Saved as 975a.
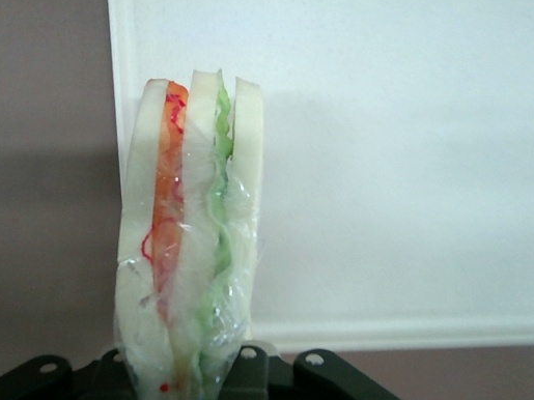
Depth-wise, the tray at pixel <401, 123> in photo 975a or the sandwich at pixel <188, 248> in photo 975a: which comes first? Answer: the sandwich
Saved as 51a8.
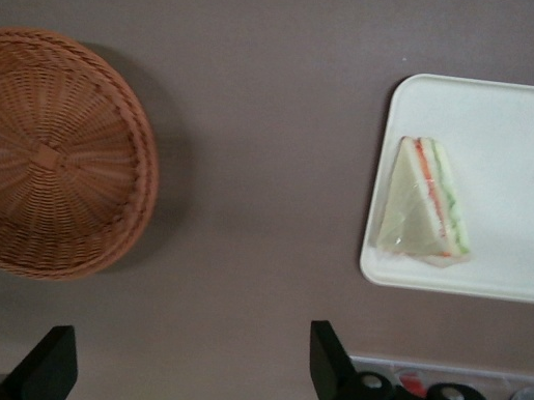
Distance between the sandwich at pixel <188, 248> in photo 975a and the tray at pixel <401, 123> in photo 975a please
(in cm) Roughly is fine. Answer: approx. 18 cm
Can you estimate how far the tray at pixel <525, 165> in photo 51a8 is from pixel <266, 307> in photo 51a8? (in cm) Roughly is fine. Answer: approx. 37 cm
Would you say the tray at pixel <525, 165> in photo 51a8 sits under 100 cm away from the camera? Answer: yes
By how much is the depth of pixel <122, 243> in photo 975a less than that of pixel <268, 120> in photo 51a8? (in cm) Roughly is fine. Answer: 37 cm
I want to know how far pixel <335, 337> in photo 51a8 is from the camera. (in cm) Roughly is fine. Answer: approx. 14 cm
